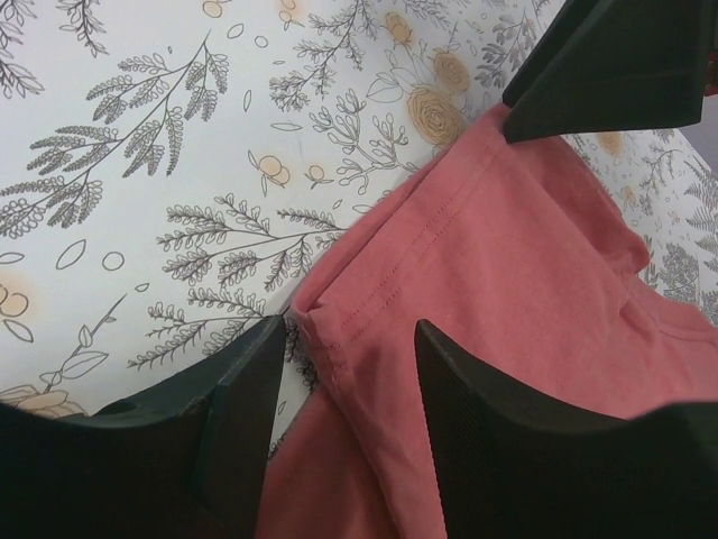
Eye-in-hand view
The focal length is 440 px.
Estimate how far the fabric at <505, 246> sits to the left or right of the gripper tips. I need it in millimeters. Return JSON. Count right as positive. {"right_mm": 73}
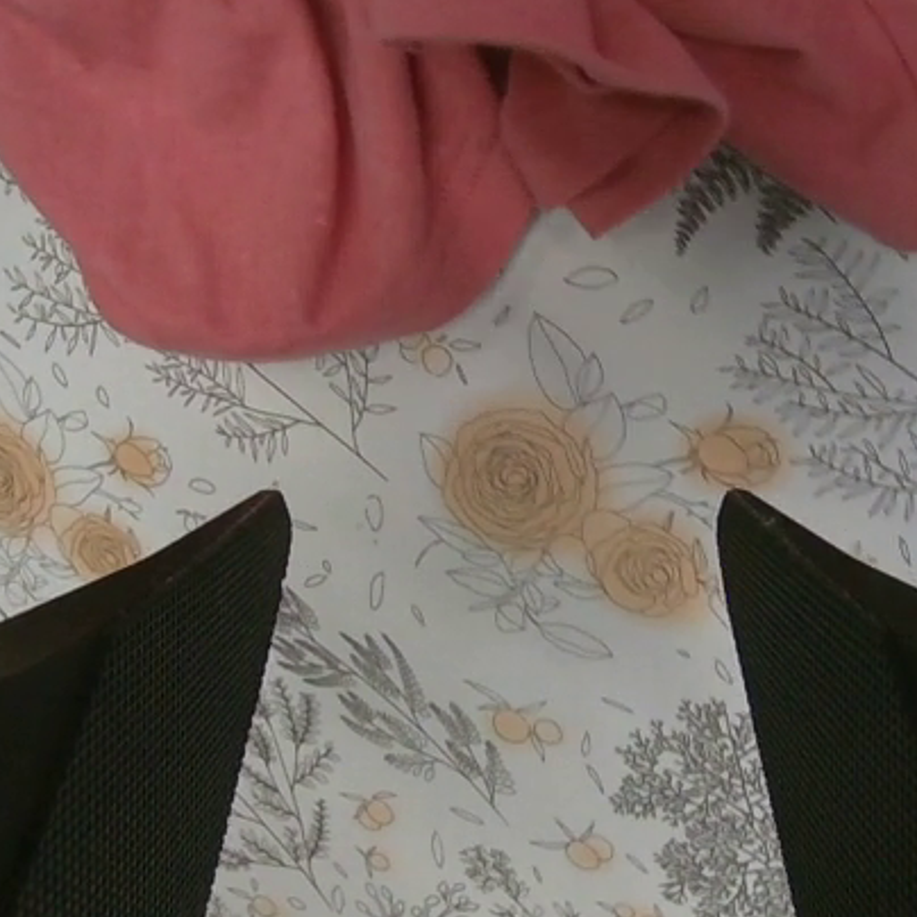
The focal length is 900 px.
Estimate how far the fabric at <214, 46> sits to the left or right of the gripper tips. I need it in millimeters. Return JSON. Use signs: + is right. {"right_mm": -64}
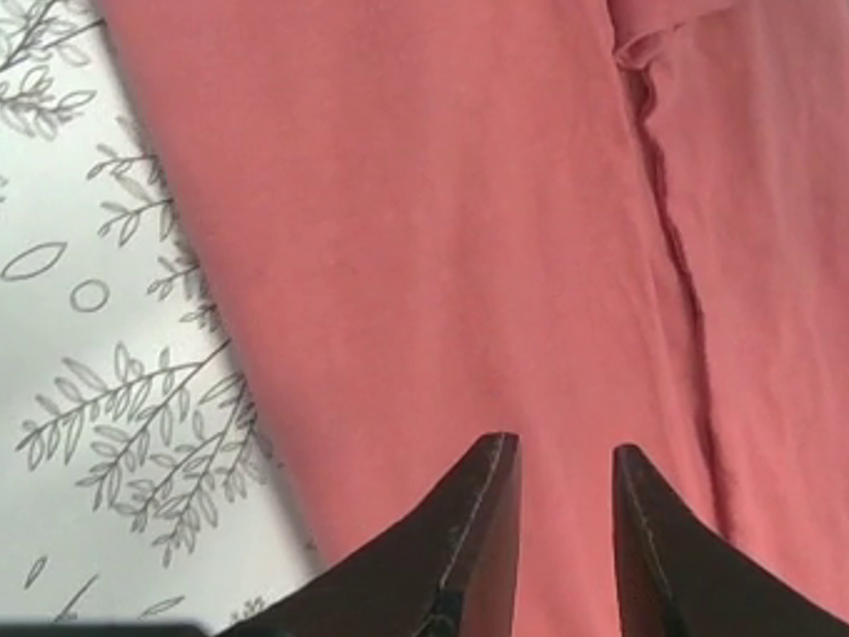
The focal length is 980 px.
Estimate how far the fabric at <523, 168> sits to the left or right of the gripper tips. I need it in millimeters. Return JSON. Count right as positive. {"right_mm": -10}
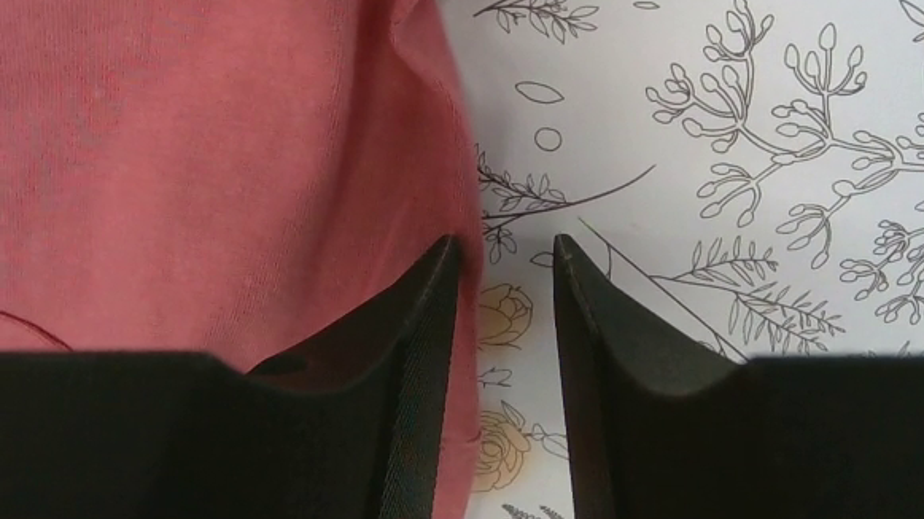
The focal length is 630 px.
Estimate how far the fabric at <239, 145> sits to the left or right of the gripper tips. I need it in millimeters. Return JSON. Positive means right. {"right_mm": -59}
